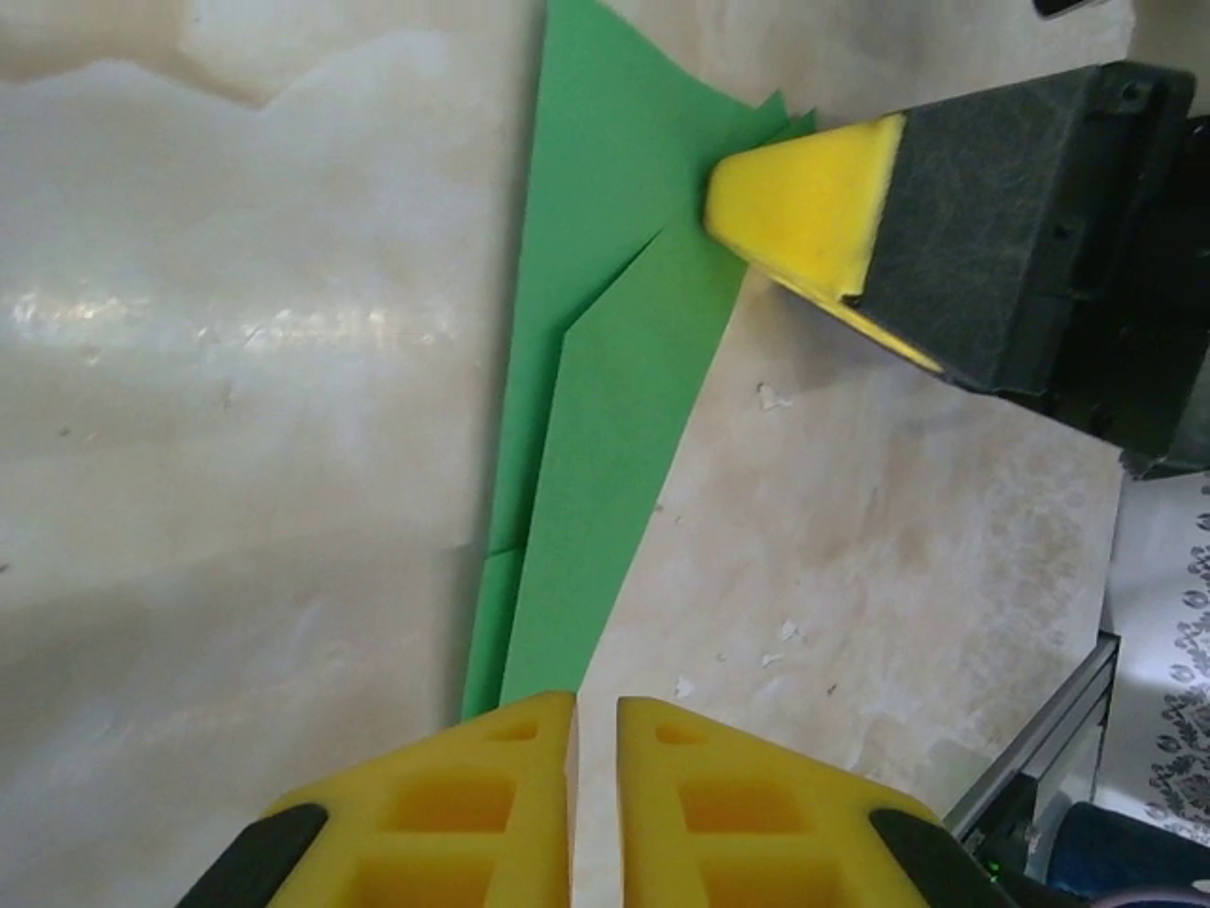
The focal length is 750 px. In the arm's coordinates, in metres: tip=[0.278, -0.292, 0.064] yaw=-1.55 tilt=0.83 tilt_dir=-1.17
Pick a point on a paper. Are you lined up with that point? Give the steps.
Paper: at (632, 133)
Going straight down, the gripper lands at: (392, 622)
Gap right in the image ≈ 0.052 m
Gap up in the image ≈ 0.087 m
Image right, in the arm's axes = (cos(yaw), sin(yaw)) = (cos(-1.55), sin(-1.55)) = (0.021, -1.000)
Image up, in the arm's axes = (-sin(yaw), cos(yaw)) = (1.000, 0.021)
Move = gap right × image right + gap up × image up = 0.052 × (0.021, -1.000) + 0.087 × (1.000, 0.021) = (0.088, -0.050) m
Target = tip + move = (0.278, -0.292) + (0.088, -0.050) = (0.366, -0.342) m
Distance to move = √(0.088² + (-0.050)²) = 0.101 m
Lined up (within 0.02 m)? 0.101 ≥ 0.02, so no
